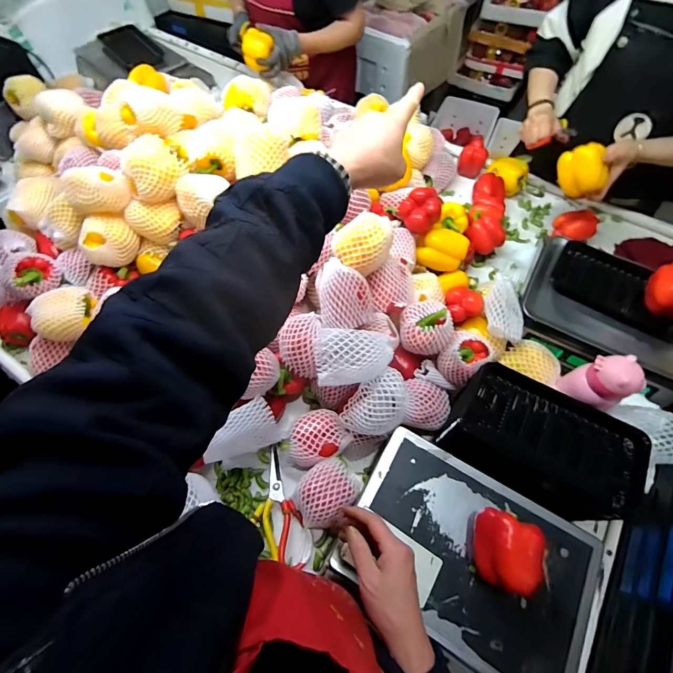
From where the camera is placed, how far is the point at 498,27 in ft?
6.529

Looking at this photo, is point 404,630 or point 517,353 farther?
point 517,353

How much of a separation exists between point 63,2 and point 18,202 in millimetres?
803

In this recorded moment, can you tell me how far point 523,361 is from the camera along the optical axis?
0.651m

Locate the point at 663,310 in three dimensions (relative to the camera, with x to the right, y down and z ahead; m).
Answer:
(0.587, -0.046, 0.622)

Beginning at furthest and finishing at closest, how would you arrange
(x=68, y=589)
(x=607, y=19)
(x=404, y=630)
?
(x=607, y=19)
(x=404, y=630)
(x=68, y=589)

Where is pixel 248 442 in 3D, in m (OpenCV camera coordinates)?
(-0.149, 0.179, 0.586)

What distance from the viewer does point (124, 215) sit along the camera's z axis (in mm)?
674

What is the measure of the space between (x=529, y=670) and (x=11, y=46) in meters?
1.738

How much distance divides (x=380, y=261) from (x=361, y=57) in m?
1.353

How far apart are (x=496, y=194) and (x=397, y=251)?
0.384 metres

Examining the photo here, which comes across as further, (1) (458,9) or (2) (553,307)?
(1) (458,9)

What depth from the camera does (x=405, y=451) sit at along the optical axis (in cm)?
55.2

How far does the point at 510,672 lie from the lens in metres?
0.438

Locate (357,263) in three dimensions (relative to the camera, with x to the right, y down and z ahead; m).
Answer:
(0.036, -0.123, 0.579)

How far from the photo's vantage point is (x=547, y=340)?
684 millimetres

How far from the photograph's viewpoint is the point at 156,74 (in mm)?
893

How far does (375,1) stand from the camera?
143.8 cm

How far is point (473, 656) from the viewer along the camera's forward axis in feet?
1.463

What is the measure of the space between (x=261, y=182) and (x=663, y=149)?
0.914 meters

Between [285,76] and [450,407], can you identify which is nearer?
[450,407]

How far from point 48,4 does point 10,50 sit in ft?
0.862

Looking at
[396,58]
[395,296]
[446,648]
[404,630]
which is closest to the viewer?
[404,630]
